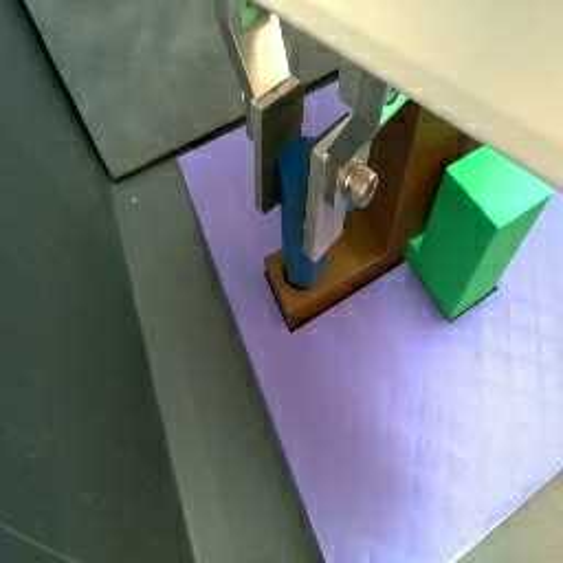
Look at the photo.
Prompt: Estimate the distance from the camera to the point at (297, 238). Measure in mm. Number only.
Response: 153

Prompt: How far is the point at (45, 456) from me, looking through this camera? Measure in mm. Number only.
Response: 133

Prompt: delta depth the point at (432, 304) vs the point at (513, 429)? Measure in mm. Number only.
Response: 30

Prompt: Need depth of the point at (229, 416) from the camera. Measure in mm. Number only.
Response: 218

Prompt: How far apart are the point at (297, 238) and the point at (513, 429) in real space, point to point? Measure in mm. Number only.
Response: 115

